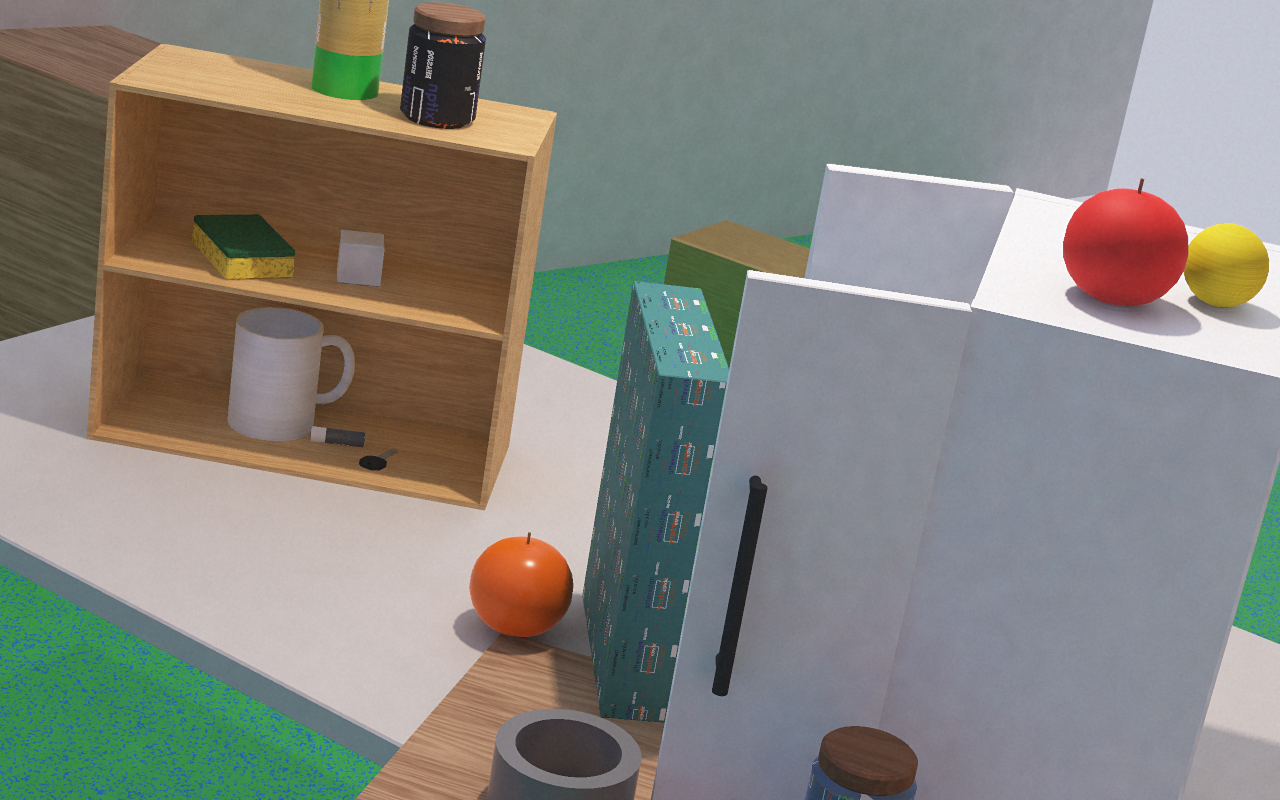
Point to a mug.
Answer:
[280,373]

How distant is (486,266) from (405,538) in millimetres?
295

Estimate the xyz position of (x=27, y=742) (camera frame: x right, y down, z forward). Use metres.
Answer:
(-0.871, 0.487, 3.130)

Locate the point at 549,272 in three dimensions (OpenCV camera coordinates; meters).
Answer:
(-0.219, -0.309, 5.333)

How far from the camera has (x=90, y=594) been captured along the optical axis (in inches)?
69.49

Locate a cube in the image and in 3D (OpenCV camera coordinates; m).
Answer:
(360, 258), at (-0.252, -0.127, 1.983)

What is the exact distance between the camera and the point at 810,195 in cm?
588.6

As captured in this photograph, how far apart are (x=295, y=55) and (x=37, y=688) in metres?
1.78

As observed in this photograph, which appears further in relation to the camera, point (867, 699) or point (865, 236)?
point (865, 236)

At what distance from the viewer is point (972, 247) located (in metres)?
1.71

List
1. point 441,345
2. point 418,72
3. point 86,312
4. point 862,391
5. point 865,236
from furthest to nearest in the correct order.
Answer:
point 86,312
point 441,345
point 418,72
point 865,236
point 862,391

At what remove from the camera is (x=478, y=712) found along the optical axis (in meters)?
1.67

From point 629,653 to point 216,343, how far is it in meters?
0.66

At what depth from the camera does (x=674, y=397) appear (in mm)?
1586

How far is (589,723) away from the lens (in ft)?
5.19

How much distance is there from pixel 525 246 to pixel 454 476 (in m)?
0.24

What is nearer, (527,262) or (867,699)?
(867,699)

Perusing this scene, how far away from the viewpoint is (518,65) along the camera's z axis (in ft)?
16.51

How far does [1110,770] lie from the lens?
150.1 cm
